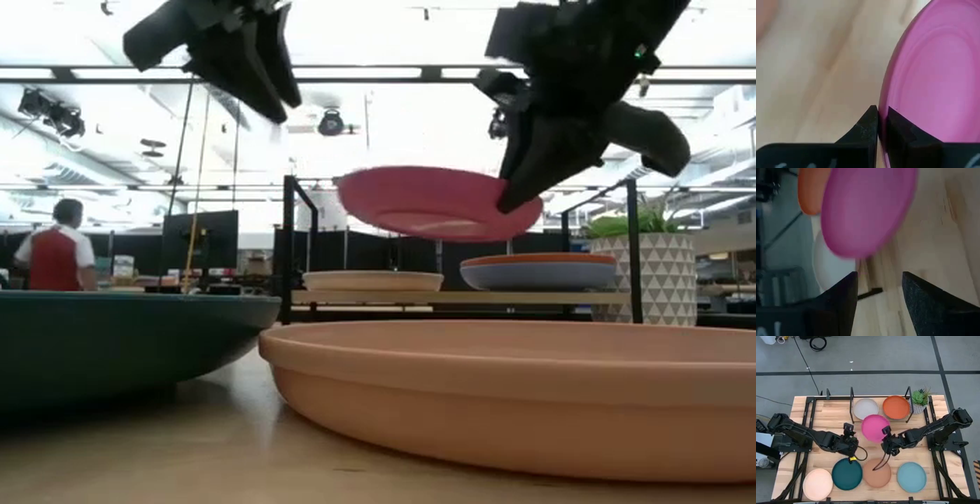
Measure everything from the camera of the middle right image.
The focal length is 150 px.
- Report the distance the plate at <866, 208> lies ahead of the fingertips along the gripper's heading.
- 11.1 cm
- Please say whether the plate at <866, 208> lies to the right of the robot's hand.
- No
